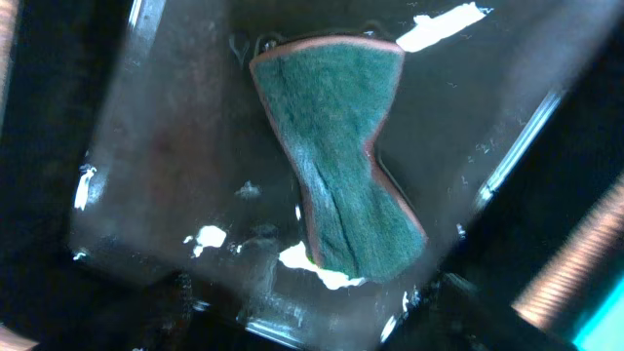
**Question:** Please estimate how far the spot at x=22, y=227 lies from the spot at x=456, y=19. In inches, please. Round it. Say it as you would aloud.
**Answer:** seven inches

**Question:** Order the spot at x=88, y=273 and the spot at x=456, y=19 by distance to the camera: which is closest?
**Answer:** the spot at x=456, y=19

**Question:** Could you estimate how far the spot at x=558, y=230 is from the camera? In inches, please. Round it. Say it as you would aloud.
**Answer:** five inches

